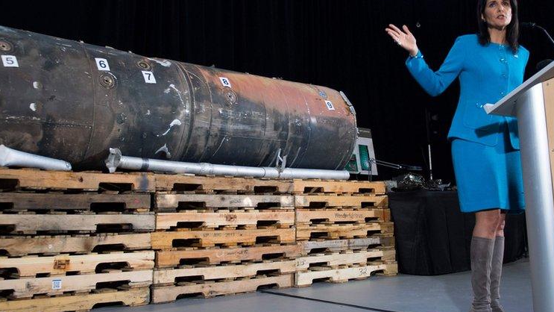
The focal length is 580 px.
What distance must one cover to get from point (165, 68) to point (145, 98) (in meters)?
0.43

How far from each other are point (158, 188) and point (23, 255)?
3.64ft

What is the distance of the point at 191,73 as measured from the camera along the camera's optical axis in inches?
199

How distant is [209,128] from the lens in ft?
16.2

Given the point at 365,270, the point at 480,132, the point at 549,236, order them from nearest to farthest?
the point at 549,236 < the point at 480,132 < the point at 365,270

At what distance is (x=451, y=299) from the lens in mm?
4458

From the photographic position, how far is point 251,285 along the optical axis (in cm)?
491

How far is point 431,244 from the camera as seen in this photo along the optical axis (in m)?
6.08

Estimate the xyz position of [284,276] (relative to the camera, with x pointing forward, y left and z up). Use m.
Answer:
(5.19, -0.06, -1.07)

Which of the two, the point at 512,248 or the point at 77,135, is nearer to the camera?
the point at 77,135

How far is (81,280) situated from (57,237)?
34cm

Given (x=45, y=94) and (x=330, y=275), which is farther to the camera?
(x=330, y=275)

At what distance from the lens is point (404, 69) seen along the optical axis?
10.4m

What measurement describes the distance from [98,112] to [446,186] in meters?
4.46

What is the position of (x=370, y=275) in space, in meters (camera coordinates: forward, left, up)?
(6.02, -0.96, -1.22)

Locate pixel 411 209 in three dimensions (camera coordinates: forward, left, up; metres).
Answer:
(6.12, -1.39, -0.55)

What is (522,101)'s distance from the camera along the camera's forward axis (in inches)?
108

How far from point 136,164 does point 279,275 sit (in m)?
1.63

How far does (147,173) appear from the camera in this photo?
4444 mm

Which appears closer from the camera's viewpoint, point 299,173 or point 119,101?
point 119,101

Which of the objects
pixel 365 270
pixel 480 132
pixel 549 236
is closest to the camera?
pixel 549 236

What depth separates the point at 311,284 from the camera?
17.6 feet

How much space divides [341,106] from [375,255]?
159cm
